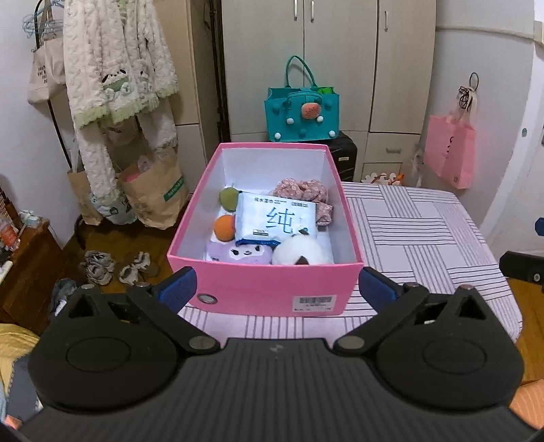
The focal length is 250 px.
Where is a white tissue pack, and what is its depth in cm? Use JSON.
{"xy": [276, 217], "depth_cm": 37.4}
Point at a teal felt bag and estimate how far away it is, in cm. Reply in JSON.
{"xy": [302, 115], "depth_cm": 92.7}
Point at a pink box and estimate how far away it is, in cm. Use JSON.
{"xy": [265, 288], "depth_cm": 26.4}
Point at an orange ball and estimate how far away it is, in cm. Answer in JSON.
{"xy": [224, 227], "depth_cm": 39.9}
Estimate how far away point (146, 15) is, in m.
0.723
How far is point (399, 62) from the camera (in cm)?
98.0
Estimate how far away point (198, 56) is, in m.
1.070
